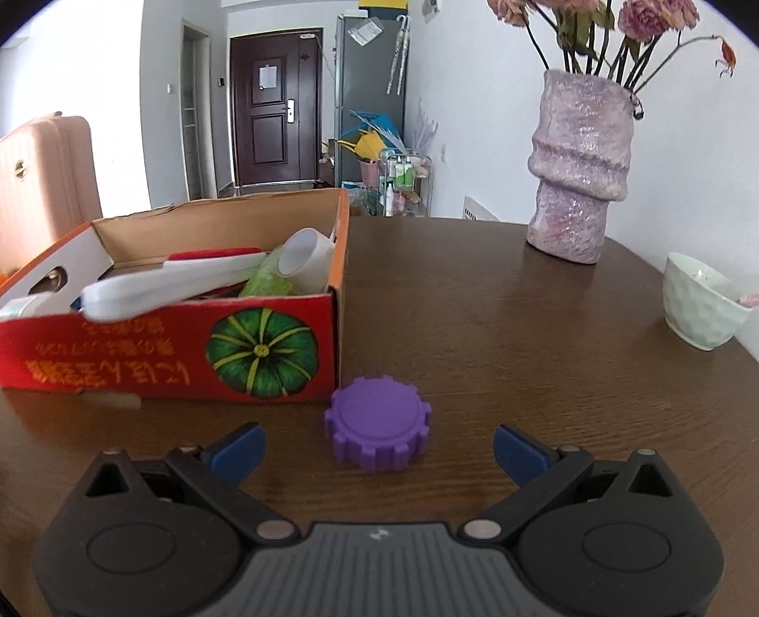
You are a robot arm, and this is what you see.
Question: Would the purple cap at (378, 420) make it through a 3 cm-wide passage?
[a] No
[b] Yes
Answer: a

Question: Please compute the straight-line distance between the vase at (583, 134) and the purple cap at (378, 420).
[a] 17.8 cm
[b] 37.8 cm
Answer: b

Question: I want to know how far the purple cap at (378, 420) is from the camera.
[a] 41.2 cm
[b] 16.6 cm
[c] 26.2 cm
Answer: b

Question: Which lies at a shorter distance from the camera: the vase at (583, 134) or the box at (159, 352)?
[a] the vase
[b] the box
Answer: b

